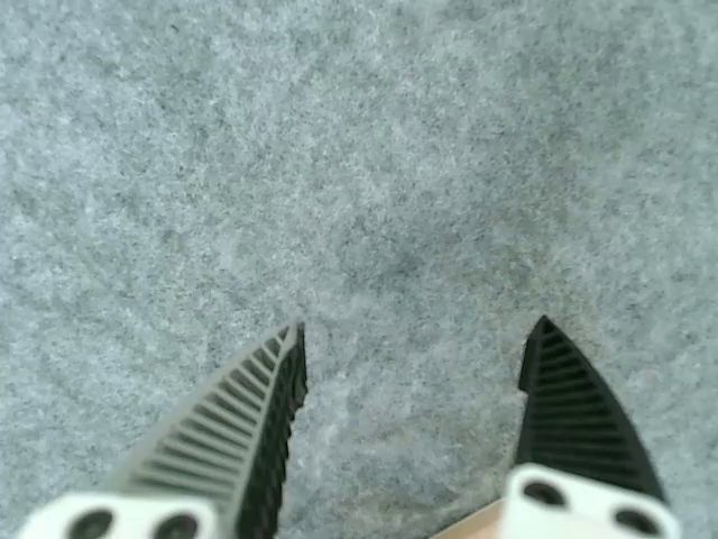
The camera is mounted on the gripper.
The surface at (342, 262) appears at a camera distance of 17.4 centimeters.
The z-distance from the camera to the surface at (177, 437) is 8.5 centimeters.
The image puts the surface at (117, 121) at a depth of 14.9 centimeters.
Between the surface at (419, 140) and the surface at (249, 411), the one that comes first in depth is the surface at (249, 411).
